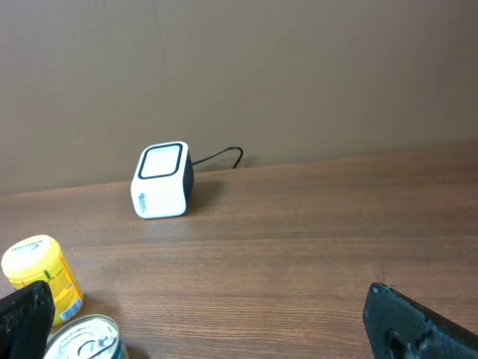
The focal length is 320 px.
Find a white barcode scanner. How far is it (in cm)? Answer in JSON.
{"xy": [164, 174], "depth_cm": 52.6}
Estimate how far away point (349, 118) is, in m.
0.58
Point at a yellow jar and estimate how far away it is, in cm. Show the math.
Pixel: (34, 260)
Endpoints: (16, 244), (79, 308)
Size in pixels = √((79 - 16)² + (308 - 244)²) = 90 px
Real size ≈ 9.9 cm
Distance = focal length × real size / size in pixels = 320 × 9.9 / 90 = 35.2 cm
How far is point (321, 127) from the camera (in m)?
0.60
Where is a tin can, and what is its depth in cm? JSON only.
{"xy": [87, 339], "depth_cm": 29.4}
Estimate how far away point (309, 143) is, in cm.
61.4
